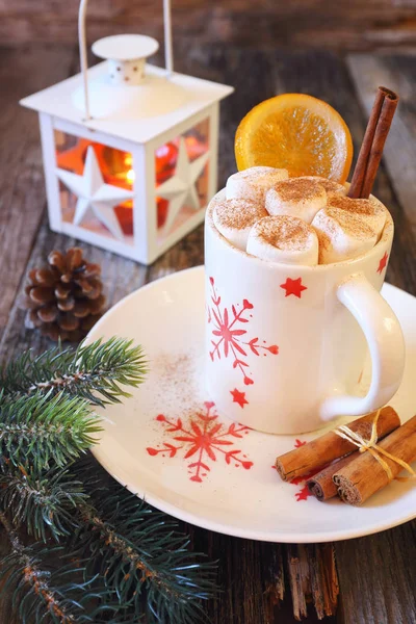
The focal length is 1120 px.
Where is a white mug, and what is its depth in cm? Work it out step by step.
Position in the image: (296, 336)
Edge pixels: (207, 313), (403, 363)
Apparent size = sqrt((403 - 207)^2 + (363 - 313)^2) = 202 px
True size ≈ 10.1 cm
Depth = focal length * true size / apparent size = 1120 * 10.1 / 202 = 56.0 cm
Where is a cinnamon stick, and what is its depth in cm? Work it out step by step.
Position in the image: (333, 445)
Edge pixels: (278, 471), (396, 414)
Apparent size = sqrt((396 - 278)^2 + (471 - 414)^2) = 131 px
True size ≈ 6.6 cm
Depth = focal length * true size / apparent size = 1120 * 6.6 / 131 = 56.4 cm
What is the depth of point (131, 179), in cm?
78.0
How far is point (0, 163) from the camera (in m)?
0.935
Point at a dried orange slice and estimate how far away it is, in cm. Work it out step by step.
Position in the image: (295, 137)
Edge pixels: (237, 128), (352, 147)
Apparent size = sqrt((352 - 237)^2 + (147 - 128)^2) = 117 px
True size ≈ 6.2 cm
Depth = focal length * true size / apparent size = 1120 * 6.2 / 117 = 59.4 cm
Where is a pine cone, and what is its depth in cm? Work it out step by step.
Position in the image: (65, 296)
Edge pixels: (52, 339), (78, 248)
Apparent size = sqrt((78 - 52)^2 + (339 - 248)^2) = 95 px
True size ≈ 6.1 cm
Depth = focal length * true size / apparent size = 1120 * 6.1 / 95 = 71.9 cm
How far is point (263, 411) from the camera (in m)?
0.587
